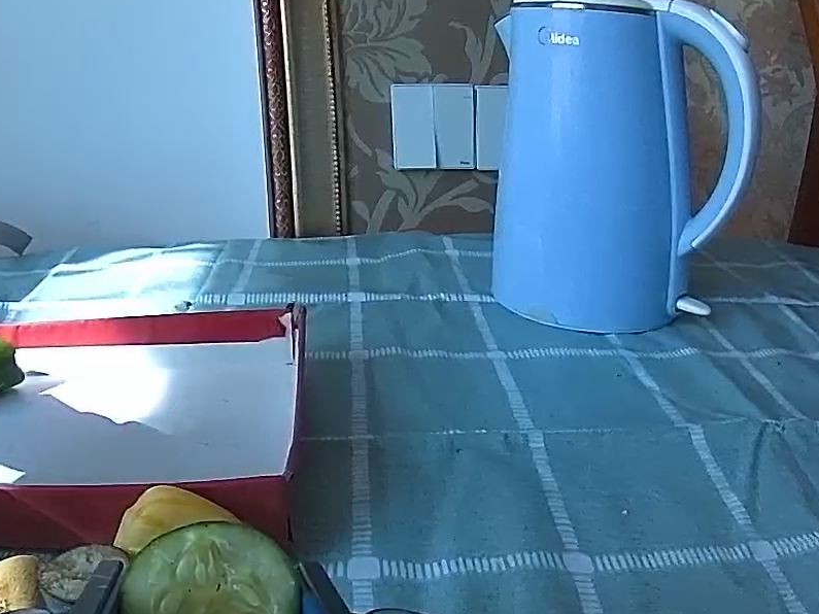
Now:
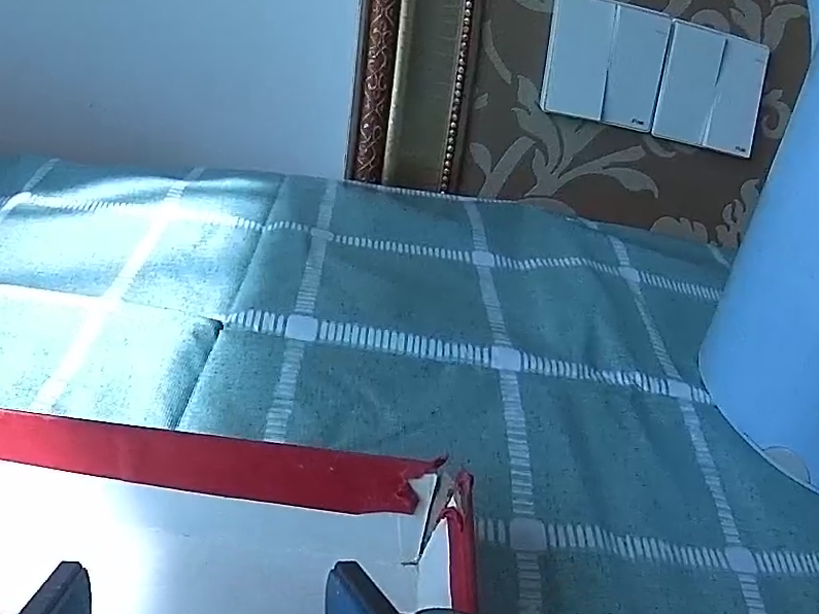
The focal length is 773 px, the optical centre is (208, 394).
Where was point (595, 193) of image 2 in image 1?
[446, 218]
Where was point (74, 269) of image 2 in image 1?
[100, 294]
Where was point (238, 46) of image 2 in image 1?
[189, 163]
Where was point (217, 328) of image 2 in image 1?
[188, 304]
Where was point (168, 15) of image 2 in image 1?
[139, 148]
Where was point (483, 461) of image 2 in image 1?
[335, 333]
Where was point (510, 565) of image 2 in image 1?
[346, 365]
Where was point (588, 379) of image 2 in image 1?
[408, 300]
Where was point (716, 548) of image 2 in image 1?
[479, 352]
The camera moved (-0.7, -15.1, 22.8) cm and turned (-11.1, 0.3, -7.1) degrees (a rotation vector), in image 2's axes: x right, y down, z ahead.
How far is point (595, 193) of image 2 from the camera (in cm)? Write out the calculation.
Match in image 1: (446, 218)
Lens distortion: too large to triangulate
Depth ≈ 50.7 cm
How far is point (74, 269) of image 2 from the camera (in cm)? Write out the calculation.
Match in image 1: (100, 294)
Lens distortion: small
Without the rotation = (100, 294) rotated by (11.1, -0.3, 7.1) degrees = (114, 122)
Disparity in y = 122 − 269 = -147 px
Pixels from centre = 122 − 394 = -272 px
Depth = (focal length × move down − pixels from centre × move ahead) ÷ disparity = (773 × (-15.1) − (-272) × 22.8) ÷ (-147) = (-11672.3 − (-6201.6)) ÷ (-147) = -5470.7 ÷ (-147) = 37.2 cm
